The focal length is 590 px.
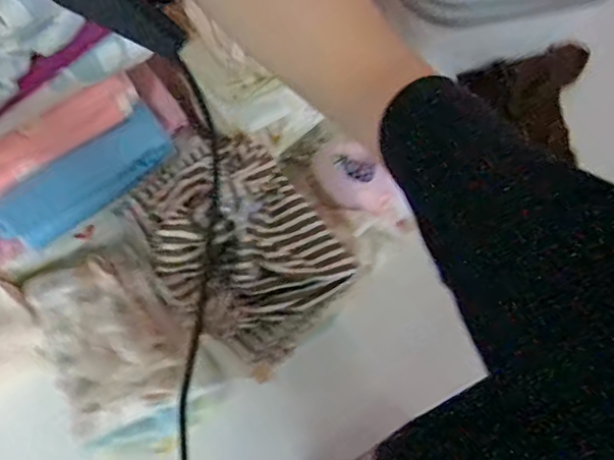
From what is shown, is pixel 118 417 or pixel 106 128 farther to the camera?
pixel 106 128

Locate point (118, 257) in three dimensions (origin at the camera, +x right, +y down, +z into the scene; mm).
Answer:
(-174, 26, 541)

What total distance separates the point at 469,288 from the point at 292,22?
165 mm

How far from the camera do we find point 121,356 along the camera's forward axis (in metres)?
0.478

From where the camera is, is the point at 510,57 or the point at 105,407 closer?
the point at 105,407

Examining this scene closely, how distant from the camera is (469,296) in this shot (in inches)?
12.15

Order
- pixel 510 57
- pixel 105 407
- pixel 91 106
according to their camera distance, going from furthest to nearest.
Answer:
1. pixel 510 57
2. pixel 91 106
3. pixel 105 407

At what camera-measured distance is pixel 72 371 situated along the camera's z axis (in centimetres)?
47.5

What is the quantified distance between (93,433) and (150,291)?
0.123m

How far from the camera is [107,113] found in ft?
1.741

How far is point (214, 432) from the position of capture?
517 millimetres

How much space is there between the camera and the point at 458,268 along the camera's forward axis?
307 millimetres

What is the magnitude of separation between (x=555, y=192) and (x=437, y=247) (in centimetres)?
6.6

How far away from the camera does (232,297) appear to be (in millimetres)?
465

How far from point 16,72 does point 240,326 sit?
0.249 metres

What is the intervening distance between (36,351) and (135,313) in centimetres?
10.3

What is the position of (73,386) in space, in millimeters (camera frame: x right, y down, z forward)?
(-189, 127, 475)

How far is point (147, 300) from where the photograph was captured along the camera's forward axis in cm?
50.6

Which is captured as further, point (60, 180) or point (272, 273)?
point (60, 180)

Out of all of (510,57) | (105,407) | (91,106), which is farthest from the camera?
(510,57)

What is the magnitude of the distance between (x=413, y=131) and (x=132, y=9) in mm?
152

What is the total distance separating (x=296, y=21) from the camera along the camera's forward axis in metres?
0.305

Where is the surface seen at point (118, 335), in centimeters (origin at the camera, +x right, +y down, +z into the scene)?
(-15.7, 8.8, 48.7)
